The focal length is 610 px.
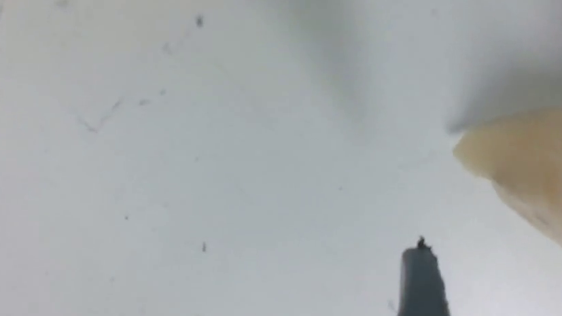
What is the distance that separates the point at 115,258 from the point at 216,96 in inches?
2.19

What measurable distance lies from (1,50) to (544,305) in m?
0.152

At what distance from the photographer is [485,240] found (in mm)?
157

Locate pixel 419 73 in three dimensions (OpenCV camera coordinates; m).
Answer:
(0.033, -0.020, 0.143)

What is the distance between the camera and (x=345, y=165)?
0.154m

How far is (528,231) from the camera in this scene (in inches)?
6.09

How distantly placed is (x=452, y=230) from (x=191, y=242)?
69 mm

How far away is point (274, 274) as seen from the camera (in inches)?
6.61

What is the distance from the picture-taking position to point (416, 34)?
140mm

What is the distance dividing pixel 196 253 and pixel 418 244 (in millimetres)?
59

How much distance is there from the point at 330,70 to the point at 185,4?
0.037 metres

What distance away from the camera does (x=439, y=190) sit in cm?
15.3

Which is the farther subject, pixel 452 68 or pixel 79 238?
pixel 79 238

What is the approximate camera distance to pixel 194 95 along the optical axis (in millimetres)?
151

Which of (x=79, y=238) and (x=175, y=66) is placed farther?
(x=79, y=238)

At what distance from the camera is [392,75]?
0.144 meters

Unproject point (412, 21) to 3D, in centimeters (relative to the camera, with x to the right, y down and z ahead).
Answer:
(3.0, -3.1, 13.9)

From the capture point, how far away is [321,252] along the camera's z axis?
0.538 feet

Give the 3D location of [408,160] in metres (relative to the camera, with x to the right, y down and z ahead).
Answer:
(0.032, 0.001, 0.151)
